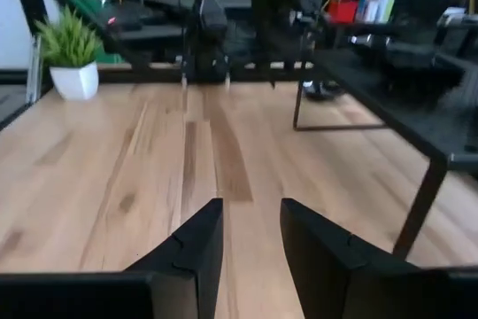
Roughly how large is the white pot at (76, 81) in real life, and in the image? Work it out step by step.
Real span ≈ 8.4 cm
Edge pixels: (55, 85), (98, 79)
Span in the image = √((98 − 55)² + (85 − 79)²) = 43 px
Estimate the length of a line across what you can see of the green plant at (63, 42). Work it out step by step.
Real span ≈ 10.0 cm
Edge pixels: (42, 52), (91, 30)
Span in the image = √((91 − 42)² + (52 − 30)²) = 54 px
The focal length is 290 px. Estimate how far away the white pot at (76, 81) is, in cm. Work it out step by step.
Distance from the camera = focal length × real span / span in the image = 290 × 8.4 / 43 = 56.7 cm
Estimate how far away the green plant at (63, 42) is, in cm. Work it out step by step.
Distance from the camera = focal length × real span / span in the image = 290 × 10.0 / 54 = 53.7 cm
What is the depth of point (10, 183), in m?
0.371
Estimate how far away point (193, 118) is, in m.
0.551
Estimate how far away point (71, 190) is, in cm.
36.7
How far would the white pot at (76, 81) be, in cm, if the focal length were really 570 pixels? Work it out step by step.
Distance from the camera = focal length × real span / span in the image = 570 × 8.4 / 43 = 111.3 cm
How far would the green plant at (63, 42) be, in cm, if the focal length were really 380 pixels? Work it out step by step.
Distance from the camera = focal length × real span / span in the image = 380 × 10.0 / 54 = 70.4 cm
